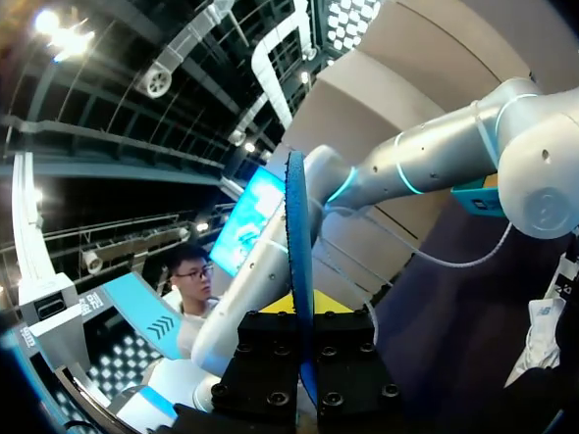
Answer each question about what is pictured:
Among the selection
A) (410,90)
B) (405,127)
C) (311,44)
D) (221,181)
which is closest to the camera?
(405,127)

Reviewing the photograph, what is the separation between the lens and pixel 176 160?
22.534ft

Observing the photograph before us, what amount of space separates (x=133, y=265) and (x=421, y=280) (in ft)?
29.79

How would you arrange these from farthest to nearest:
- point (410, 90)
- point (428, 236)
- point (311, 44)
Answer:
point (311, 44), point (410, 90), point (428, 236)

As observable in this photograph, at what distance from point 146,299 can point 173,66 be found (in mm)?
5970

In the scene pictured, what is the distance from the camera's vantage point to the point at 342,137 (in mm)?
1648

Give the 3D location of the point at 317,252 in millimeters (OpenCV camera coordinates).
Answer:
(287, 367, 2108)

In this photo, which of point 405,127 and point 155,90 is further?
point 155,90

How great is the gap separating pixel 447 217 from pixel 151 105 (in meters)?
7.08

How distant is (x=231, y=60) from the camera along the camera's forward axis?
544.8cm

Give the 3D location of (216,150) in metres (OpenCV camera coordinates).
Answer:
(-3.246, -2.897, 8.363)

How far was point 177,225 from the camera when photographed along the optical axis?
8.21 meters

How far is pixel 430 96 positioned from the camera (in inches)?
59.01

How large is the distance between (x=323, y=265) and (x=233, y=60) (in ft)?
23.76

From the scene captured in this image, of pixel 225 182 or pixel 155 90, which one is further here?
pixel 225 182

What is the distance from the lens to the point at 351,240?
195.8 cm

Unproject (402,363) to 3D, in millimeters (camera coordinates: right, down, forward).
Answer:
(343, 468, 454)

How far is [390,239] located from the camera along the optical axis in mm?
1871

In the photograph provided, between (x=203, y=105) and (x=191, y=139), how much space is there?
4.525 ft

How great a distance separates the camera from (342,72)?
144.8cm

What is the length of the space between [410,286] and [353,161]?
1.28 metres

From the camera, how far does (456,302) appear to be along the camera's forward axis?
42.2 cm

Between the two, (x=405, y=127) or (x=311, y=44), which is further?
(x=311, y=44)
